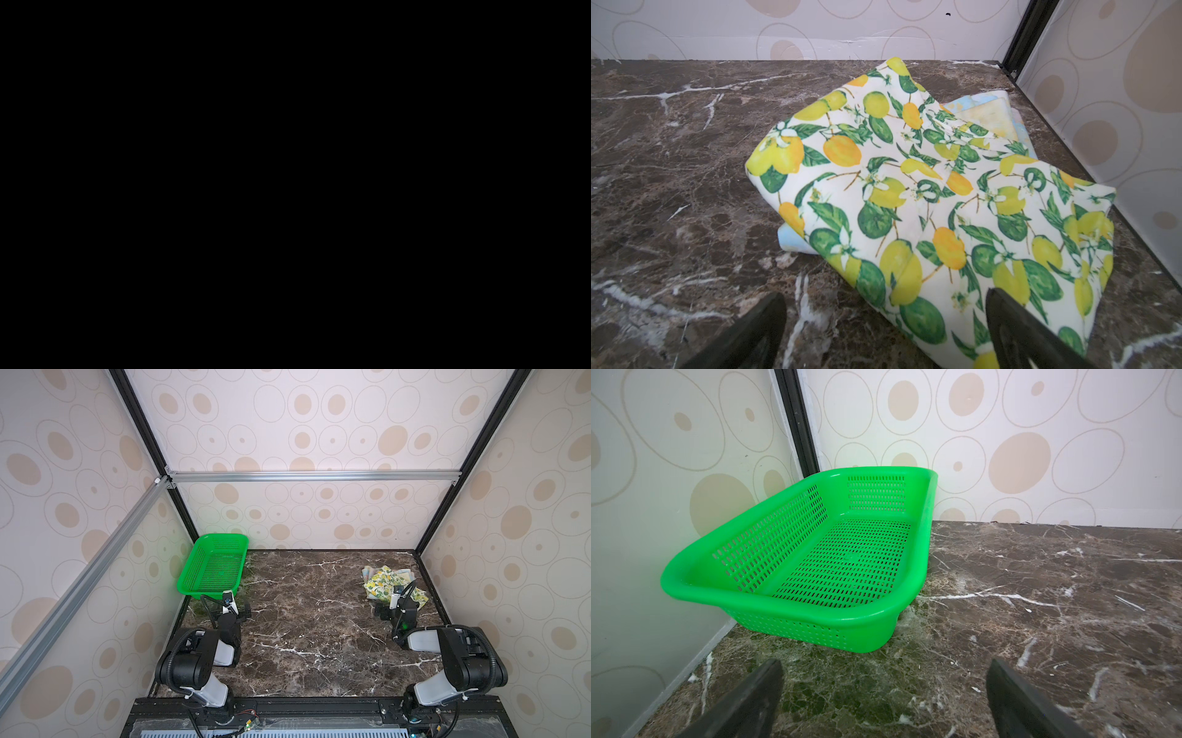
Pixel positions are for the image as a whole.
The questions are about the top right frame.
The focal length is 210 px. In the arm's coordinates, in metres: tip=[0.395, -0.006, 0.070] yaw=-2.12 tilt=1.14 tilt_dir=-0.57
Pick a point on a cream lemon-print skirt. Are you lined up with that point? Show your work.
Cream lemon-print skirt: at (926, 191)
Spot straight below the gripper: (883, 306)
Offset right in the picture ~ 0.029 m
Offset up in the picture ~ 0.062 m
Picture right, in the arm's axes = (cos(yaw), sin(yaw)) = (cos(-2.12), sin(-2.12)) = (-0.522, -0.853)
Picture up, in the arm's axes = (-sin(yaw), cos(yaw)) = (0.853, -0.522)
Move = offset right * picture right + offset up * picture up = 0.029 * (-0.522, -0.853) + 0.062 * (0.853, -0.522) = (0.038, -0.057) m
New position = tip + move = (0.395, -0.006) + (0.038, -0.057) = (0.433, -0.063) m
Length of the move = sqrt(0.038**2 + (-0.057)**2) = 0.069 m
Lined up (within 0.02 m)? 0.069 >= 0.02, so no
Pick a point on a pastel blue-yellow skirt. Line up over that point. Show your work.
Pastel blue-yellow skirt: at (993, 111)
Spot straight below the gripper: (883, 306)
Offset right in the picture ~ 0.118 m
Offset up in the picture ~ 0.172 m
Picture right, in the arm's axes = (cos(yaw), sin(yaw)) = (cos(-2.12), sin(-2.12)) = (-0.522, -0.853)
Picture up, in the arm's axes = (-sin(yaw), cos(yaw)) = (0.853, -0.522)
Move = offset right * picture right + offset up * picture up = 0.118 * (-0.522, -0.853) + 0.172 * (0.853, -0.522) = (0.085, -0.190) m
New position = tip + move = (0.395, -0.006) + (0.085, -0.190) = (0.480, -0.196) m
Length of the move = sqrt(0.085**2 + (-0.190)**2) = 0.208 m
Lined up to begin with (within 0.02 m)? 0.208 >= 0.02, so no
